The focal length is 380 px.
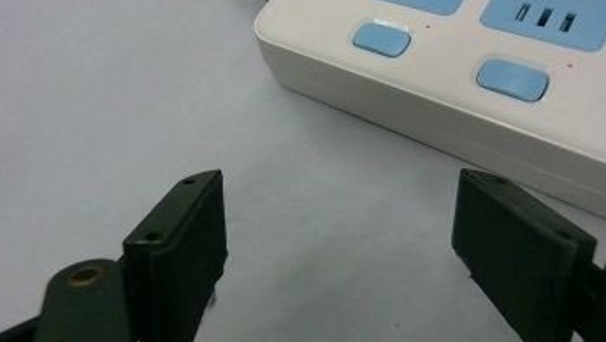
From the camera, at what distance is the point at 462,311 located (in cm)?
11.1

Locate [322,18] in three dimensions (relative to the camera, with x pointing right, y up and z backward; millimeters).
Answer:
(7, 54, -134)

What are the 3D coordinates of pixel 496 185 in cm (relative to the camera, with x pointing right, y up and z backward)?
(4.3, -0.3, -8.4)

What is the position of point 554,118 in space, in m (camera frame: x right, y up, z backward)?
(0.067, 0.014, -0.099)

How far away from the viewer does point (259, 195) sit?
14.3 cm

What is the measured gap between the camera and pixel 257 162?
15.0 cm

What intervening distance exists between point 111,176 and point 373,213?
0.112 meters

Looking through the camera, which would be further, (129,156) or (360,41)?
(129,156)

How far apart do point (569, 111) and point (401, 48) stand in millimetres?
51

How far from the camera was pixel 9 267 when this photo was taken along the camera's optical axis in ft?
0.511

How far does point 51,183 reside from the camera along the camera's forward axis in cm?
17.0

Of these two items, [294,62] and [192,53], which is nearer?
[294,62]

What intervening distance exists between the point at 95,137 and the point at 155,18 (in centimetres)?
7.3

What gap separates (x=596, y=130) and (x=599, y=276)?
47mm

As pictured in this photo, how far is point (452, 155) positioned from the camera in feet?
0.433

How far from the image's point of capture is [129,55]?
19.4 cm

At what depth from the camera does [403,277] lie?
11.9cm

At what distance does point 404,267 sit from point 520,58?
2.81 inches

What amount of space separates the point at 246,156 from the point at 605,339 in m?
0.121

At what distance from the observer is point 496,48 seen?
0.367 ft

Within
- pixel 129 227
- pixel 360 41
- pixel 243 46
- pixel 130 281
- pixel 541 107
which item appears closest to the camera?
pixel 130 281

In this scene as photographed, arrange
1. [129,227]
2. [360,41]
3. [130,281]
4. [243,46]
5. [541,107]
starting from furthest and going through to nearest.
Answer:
[243,46] > [129,227] > [360,41] > [541,107] > [130,281]

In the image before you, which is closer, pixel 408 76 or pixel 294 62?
pixel 408 76
